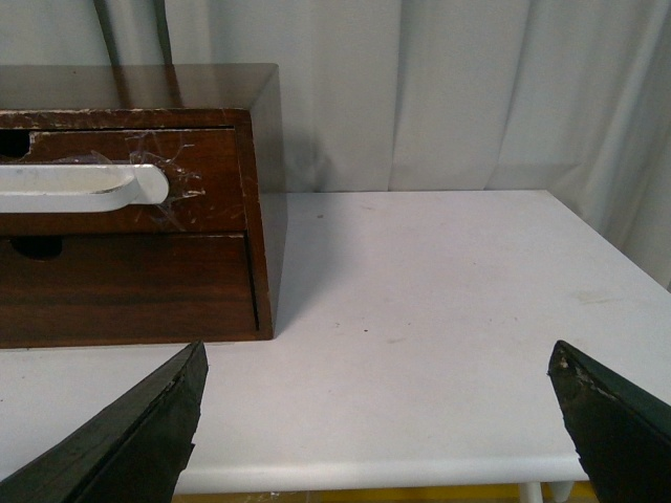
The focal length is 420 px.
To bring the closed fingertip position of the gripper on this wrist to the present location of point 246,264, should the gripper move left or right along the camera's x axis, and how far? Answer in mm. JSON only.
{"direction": "left", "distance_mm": 79}

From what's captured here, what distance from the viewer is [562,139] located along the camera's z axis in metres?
0.628

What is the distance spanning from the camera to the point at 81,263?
1.084 feet

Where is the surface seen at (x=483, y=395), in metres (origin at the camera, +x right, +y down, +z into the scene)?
(0.121, 0.114, 0.339)

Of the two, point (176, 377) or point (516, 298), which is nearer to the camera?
point (176, 377)

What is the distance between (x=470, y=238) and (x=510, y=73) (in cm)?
23.4

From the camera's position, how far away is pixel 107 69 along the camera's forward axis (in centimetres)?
47.0

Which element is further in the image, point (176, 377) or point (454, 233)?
point (454, 233)

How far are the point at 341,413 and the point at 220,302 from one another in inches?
5.36

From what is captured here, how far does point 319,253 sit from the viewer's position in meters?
0.527

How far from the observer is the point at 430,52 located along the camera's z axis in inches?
21.69

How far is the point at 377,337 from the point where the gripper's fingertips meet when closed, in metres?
0.303

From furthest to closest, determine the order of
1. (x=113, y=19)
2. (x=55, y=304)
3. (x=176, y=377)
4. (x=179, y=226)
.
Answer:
1. (x=113, y=19)
2. (x=55, y=304)
3. (x=179, y=226)
4. (x=176, y=377)

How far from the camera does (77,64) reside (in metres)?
0.532

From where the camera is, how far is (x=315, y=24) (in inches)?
20.84

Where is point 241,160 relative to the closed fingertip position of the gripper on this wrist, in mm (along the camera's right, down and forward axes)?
(-74, -90, 193)

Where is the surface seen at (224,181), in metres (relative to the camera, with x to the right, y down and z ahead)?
(-0.080, -0.054, 0.302)

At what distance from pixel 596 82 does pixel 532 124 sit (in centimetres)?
9.4

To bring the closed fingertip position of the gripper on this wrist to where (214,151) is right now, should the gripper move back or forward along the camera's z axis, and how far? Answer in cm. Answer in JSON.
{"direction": "forward", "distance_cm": 18.9}

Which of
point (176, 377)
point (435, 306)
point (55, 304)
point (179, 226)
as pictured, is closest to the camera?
point (176, 377)

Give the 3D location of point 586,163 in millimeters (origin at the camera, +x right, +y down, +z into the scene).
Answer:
(391, -145, 645)

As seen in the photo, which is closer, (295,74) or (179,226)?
(179,226)

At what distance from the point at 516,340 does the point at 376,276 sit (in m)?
0.163

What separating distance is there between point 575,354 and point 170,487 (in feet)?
0.298

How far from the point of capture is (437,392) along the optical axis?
1.122ft

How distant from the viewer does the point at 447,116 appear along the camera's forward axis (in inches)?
23.69

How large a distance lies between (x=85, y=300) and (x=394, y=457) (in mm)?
280
